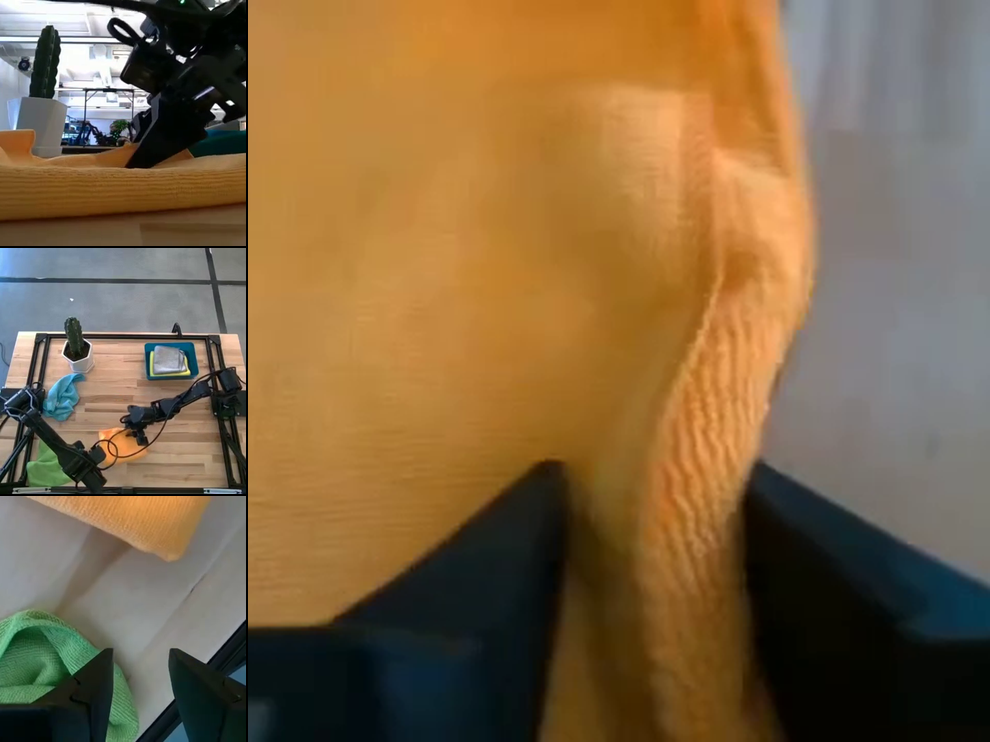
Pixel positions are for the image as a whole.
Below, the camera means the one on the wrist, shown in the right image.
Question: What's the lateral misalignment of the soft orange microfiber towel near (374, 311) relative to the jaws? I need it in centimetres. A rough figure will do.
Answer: Left: 5 centimetres.

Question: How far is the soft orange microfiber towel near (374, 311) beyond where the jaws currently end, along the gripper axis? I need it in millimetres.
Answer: 20 millimetres.

